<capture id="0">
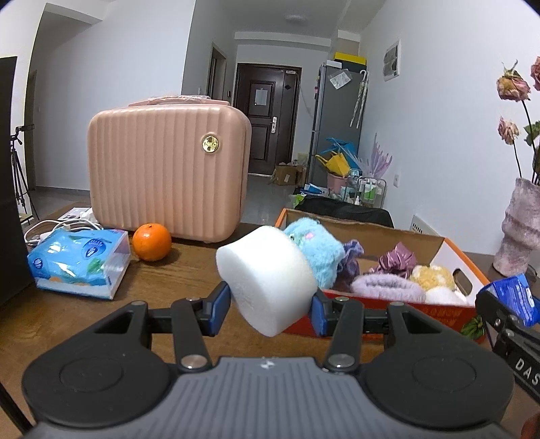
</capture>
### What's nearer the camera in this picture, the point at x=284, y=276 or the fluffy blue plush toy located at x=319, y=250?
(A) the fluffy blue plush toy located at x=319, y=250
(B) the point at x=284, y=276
B

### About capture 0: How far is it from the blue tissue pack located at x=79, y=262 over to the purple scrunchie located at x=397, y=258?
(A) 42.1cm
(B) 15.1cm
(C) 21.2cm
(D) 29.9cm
A

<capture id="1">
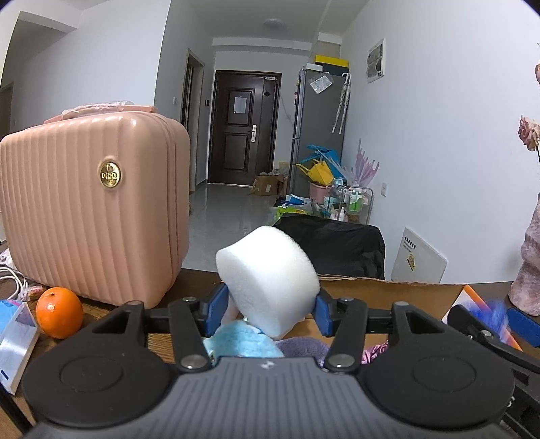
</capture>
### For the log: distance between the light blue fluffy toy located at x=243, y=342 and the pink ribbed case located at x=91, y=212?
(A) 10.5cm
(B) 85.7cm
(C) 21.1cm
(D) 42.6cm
C

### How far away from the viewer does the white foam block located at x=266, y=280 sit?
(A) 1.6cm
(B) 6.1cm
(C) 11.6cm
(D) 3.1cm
C

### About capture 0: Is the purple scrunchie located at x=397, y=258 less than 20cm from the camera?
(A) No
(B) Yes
A

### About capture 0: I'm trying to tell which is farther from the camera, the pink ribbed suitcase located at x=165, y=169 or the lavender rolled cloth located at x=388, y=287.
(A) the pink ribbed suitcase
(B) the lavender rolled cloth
A

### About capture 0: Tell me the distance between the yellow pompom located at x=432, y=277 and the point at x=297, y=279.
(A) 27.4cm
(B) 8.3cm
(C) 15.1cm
A

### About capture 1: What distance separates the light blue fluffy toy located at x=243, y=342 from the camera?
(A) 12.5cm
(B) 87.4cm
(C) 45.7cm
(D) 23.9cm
A

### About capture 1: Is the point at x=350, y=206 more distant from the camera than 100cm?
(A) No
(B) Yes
B

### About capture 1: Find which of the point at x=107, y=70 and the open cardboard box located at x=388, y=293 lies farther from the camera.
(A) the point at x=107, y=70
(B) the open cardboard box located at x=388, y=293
A

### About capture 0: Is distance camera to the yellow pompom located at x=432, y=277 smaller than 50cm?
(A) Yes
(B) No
A

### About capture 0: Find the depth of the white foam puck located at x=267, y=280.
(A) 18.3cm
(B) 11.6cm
B

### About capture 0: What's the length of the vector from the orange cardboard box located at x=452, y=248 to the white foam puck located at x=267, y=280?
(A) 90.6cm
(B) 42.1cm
B

